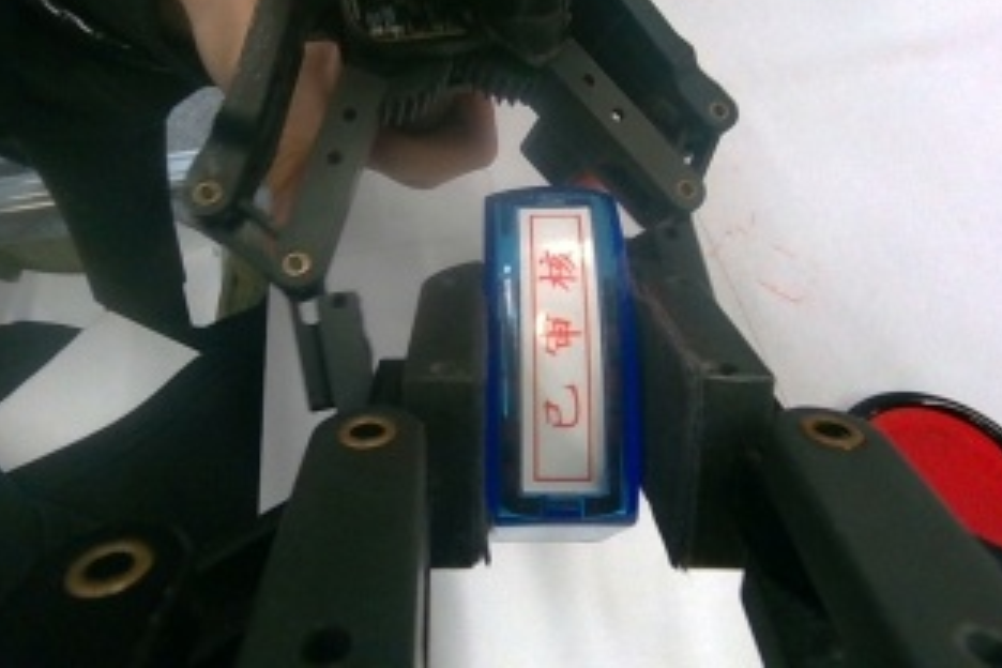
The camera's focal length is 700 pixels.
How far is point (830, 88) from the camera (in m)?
0.378
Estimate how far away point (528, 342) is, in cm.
9.0
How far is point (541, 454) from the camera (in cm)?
8.7
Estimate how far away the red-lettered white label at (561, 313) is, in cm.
9.2
